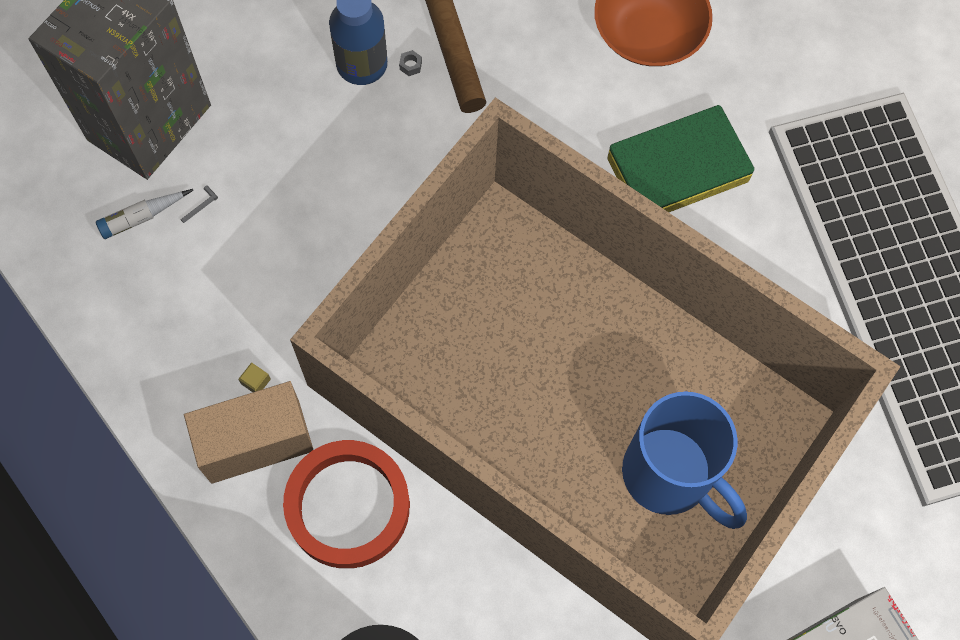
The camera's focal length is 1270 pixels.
Input: How far apart, point to point, are pixel (x=533, y=277) and the box seen at (x=248, y=432)? Answer in a sentence.
Output: A straight line from pixel (x=533, y=277) to the box seen at (x=248, y=432) would be 28.2 centimeters long.
Input: Give me the depth of the marker seen at (x=136, y=214). Answer in a sentence.
Output: From the lens, the marker seen at (x=136, y=214) is about 110.3 centimeters away.
Input: How far is the box seen at (x=248, y=432) from me, looking through this camera? Answer in a sentence.
Output: Looking through the camera, the box seen at (x=248, y=432) is about 99.4 centimeters away.
Input: Checking: how far is pixel (x=946, y=492) from my camera right now? Answer in a sentence.
Output: The scene depth at pixel (x=946, y=492) is 103.6 centimeters.
Input: camera to the bottle seen at (x=358, y=41) distance pls
Answer in a sentence.
Output: The z-distance from the camera to the bottle seen at (x=358, y=41) is 110.4 centimeters.
Input: Which object, pixel (x=187, y=552) or pixel (x=204, y=560), has more distance to the camera? Answer in a sentence.
Output: Between pixel (x=187, y=552) and pixel (x=204, y=560), the more distant from the lens is pixel (x=187, y=552).
Input: Pixel (x=533, y=277) — depth? Answer in a sentence.
Output: The estimated depth of pixel (x=533, y=277) from the camera is 110.5 centimeters.
Input: How far is pixel (x=666, y=301) from me, looking through this camera? Answer in a sentence.
Output: From the viewpoint of this photo, pixel (x=666, y=301) is 110.0 centimeters away.
